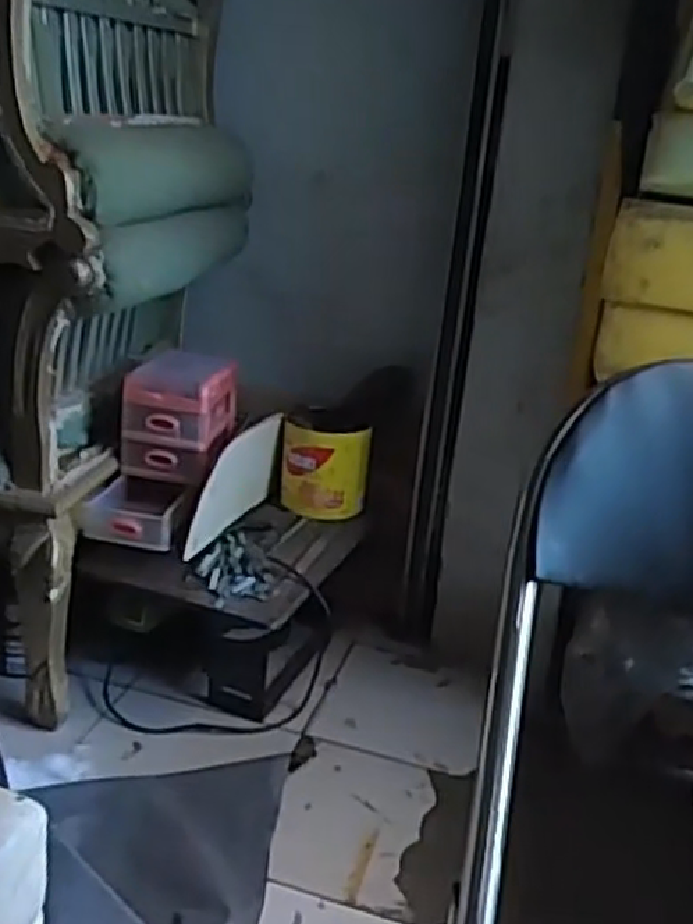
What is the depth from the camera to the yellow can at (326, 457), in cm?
167.2
